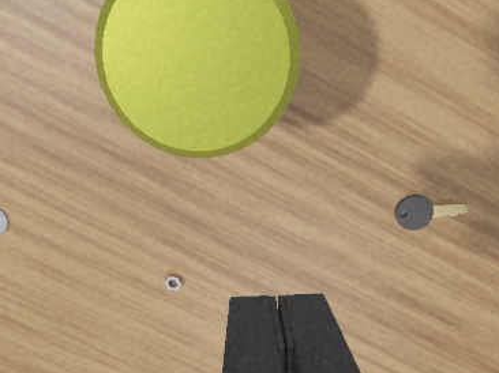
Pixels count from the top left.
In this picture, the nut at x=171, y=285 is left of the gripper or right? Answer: left
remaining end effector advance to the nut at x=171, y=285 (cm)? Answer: 19.6cm
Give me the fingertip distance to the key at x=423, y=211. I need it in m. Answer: 0.223m
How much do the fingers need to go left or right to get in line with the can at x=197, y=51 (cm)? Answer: left 2.0cm
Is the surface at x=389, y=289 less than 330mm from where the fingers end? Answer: yes
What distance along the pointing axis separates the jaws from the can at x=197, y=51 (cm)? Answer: 9.0cm
